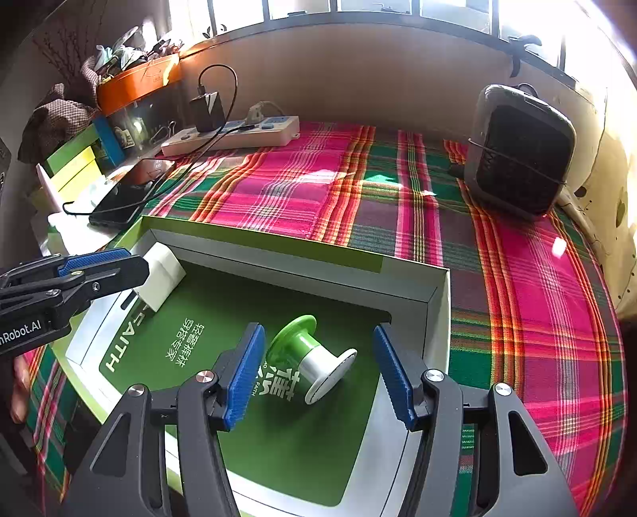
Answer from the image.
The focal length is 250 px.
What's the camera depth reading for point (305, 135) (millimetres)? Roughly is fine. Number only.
338

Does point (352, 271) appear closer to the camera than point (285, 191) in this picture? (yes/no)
yes

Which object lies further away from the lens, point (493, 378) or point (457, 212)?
point (457, 212)

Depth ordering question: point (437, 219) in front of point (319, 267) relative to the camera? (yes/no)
no

